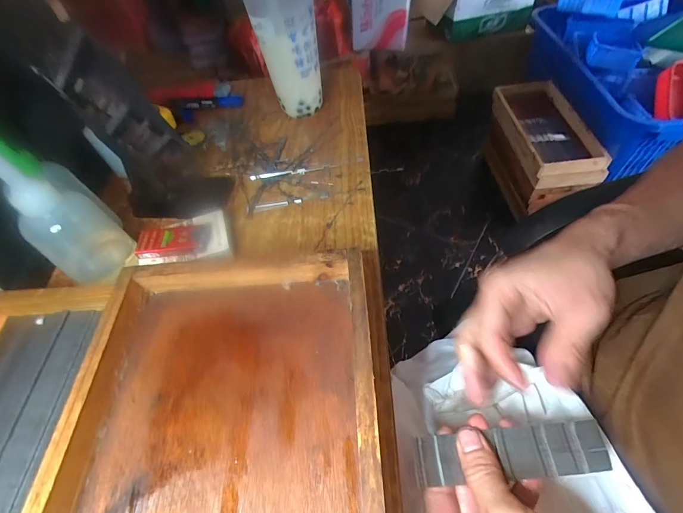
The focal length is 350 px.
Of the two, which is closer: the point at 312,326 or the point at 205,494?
the point at 205,494

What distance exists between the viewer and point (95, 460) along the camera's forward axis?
0.226m

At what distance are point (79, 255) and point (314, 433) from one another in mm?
261

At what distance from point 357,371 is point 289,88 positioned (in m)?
0.375

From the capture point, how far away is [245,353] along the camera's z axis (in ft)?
0.853

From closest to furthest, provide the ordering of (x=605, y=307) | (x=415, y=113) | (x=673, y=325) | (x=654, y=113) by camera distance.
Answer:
(x=605, y=307)
(x=673, y=325)
(x=654, y=113)
(x=415, y=113)

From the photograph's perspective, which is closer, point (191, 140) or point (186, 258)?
point (186, 258)

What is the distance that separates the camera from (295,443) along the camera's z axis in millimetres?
220

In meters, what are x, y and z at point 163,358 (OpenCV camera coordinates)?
(-0.134, 0.077, 0.261)

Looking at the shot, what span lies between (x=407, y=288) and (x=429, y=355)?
68.4cm

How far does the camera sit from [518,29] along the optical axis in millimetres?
1550

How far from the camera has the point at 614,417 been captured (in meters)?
0.293

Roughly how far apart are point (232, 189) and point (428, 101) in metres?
1.392

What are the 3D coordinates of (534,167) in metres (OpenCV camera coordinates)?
(0.591, -0.272, 1.058)

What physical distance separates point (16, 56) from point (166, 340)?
1.140 ft

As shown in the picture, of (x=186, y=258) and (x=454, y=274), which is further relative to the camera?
(x=454, y=274)

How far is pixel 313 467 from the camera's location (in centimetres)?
21.3

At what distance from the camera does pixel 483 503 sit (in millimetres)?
208

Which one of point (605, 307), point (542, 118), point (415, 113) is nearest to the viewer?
point (605, 307)

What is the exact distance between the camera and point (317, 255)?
0.890ft

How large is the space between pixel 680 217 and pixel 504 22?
1.629m

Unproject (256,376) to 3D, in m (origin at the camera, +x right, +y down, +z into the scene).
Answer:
(-0.061, 0.087, 0.250)

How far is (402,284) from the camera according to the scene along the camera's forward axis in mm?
1172
